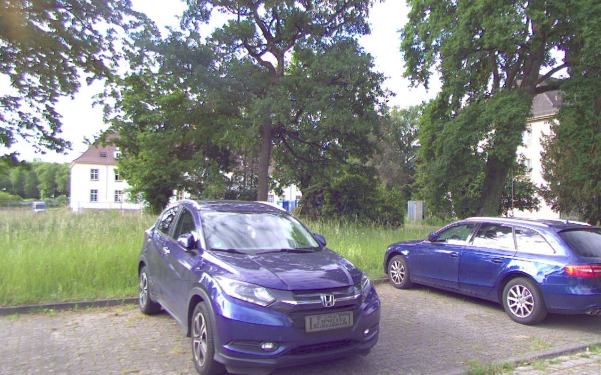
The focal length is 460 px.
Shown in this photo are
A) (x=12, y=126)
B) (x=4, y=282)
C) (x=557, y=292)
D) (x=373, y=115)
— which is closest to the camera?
(x=557, y=292)

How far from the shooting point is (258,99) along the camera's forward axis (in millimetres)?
18530

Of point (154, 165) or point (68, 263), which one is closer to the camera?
point (68, 263)

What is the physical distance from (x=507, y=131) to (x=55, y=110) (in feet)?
80.3

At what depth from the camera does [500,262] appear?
671 cm

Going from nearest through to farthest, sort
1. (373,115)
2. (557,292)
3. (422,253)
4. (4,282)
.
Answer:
(557,292) → (4,282) → (422,253) → (373,115)

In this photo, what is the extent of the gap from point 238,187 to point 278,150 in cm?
1585

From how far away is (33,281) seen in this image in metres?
7.14

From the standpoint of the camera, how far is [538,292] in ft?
20.3

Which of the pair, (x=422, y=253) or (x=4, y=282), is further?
(x=422, y=253)

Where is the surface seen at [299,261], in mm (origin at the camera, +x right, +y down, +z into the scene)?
(-1, 685, 4464)

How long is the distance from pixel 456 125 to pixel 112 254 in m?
19.0

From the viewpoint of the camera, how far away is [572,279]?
591 centimetres

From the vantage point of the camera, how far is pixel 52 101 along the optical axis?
2579 cm

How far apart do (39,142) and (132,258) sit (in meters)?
23.1

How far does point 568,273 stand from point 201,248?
472cm

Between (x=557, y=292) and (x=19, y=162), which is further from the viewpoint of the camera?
(x=19, y=162)

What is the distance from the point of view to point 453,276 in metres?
7.68

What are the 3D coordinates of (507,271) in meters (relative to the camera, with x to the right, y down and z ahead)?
(3.13, 1.23, 6.91)

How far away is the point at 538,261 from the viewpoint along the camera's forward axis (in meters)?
6.25

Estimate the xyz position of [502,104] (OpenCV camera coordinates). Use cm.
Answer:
(911, -357, 2077)

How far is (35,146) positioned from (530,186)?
4082 centimetres

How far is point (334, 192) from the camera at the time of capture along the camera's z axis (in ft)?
104
